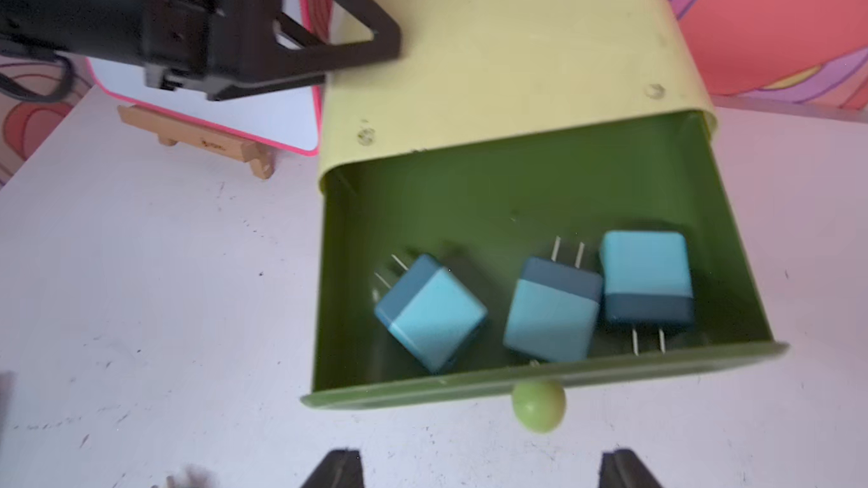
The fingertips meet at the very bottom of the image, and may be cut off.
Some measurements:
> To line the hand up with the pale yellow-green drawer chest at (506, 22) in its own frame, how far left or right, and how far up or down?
Shift 0.006 m to the right and 0.079 m up.
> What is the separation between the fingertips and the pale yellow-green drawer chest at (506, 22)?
The gap is 0.209 m.
